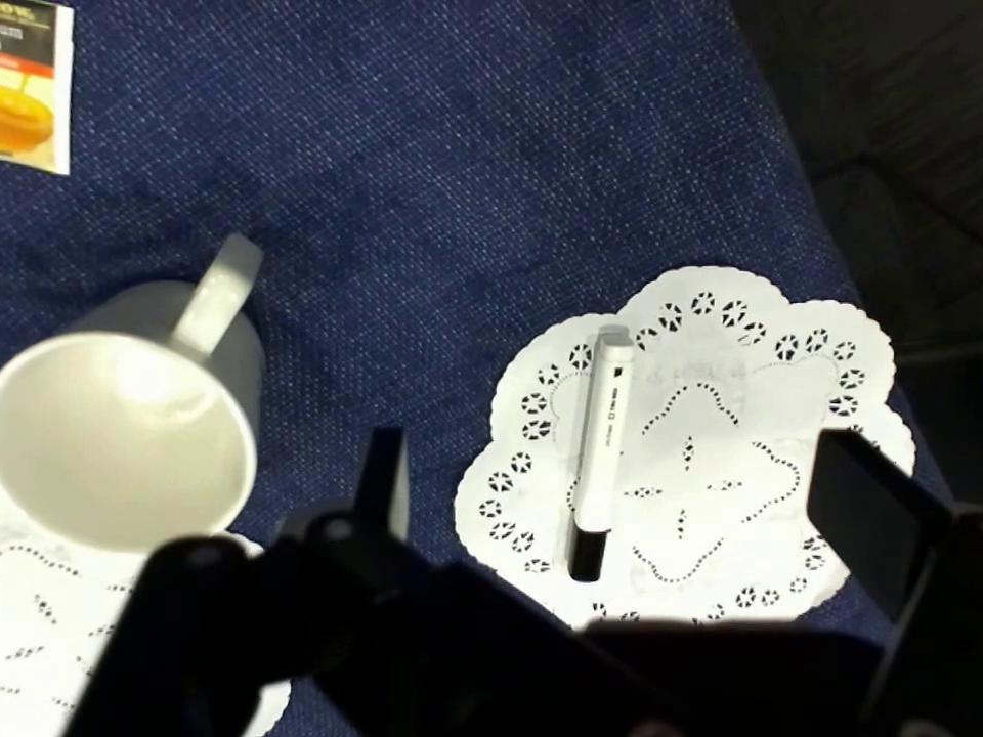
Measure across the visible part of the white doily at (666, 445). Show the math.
Actual size ≈ 23.2 cm
Endpoints: (483, 450), (911, 439)
Size in pixels = sqrt((911 - 483)^2 + (450 - 439)^2) = 428 px
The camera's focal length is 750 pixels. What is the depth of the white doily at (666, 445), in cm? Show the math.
Depth = focal length * actual size / size in pixels = 750 * 23.2 / 428 = 40.7 cm
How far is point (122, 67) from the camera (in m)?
0.294
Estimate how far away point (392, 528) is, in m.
0.131
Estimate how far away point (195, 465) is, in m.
0.314
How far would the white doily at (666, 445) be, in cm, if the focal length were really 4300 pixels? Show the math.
Depth = focal length * actual size / size in pixels = 4300 * 23.2 / 428 = 233.1 cm
